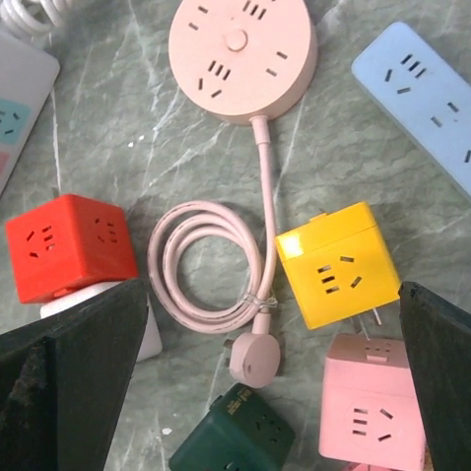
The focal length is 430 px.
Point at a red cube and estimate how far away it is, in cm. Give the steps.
Location: (69, 241)
Edges: (55, 199), (81, 288)
Size in the image = √((81 - 55)² + (288 - 199)²) = 93 px
Actual size ≈ 6.2 cm
Distance = focal length · actual size / size in the image = 430 · 6.2 / 93 = 28.7 cm
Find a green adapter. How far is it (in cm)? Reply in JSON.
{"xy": [240, 440], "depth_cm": 26.3}
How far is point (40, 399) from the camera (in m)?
0.086
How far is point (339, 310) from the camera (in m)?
0.244
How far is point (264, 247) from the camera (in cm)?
31.2
